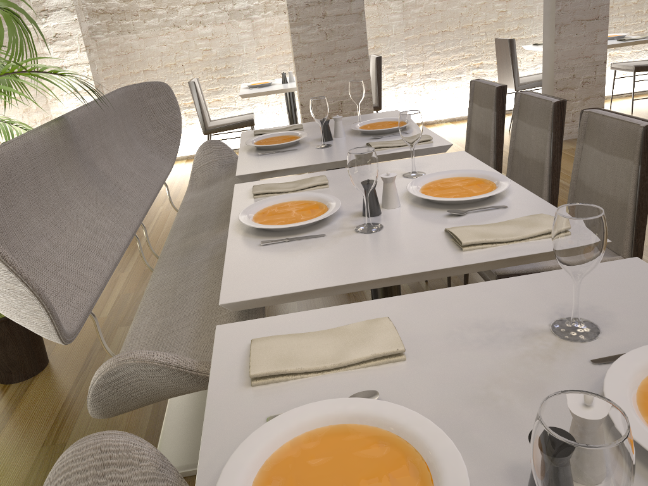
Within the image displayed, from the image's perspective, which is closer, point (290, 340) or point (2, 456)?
point (290, 340)

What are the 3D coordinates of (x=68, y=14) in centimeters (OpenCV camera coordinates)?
(-199, -159, 435)

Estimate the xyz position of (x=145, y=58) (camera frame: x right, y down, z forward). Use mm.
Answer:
(-1880, -1699, 5918)

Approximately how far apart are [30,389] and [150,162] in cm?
129

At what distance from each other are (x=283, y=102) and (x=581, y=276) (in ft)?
18.1

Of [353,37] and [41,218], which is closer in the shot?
[41,218]

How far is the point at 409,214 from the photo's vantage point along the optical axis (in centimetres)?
166

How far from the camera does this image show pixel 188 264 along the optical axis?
228cm

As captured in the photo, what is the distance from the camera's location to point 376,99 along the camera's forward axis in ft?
18.0

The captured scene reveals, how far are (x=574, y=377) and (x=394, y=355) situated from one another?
29 centimetres

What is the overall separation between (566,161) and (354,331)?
4.01m

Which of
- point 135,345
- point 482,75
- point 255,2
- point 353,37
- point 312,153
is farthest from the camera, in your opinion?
point 482,75

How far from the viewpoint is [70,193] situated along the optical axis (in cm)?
208

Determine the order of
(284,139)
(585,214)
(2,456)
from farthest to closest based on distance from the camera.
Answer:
1. (284,139)
2. (2,456)
3. (585,214)

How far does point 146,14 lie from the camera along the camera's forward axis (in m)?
5.78

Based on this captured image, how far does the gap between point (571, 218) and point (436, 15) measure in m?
5.72

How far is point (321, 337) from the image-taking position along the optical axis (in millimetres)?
1073

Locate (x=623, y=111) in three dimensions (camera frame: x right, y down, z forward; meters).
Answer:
(3.18, -1.15, 5.96)

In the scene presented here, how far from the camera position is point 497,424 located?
81 centimetres

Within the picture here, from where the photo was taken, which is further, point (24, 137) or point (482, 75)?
point (482, 75)

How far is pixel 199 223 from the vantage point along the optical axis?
2.75 m

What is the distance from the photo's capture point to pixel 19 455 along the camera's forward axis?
2006 mm

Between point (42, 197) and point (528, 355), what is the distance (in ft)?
5.21
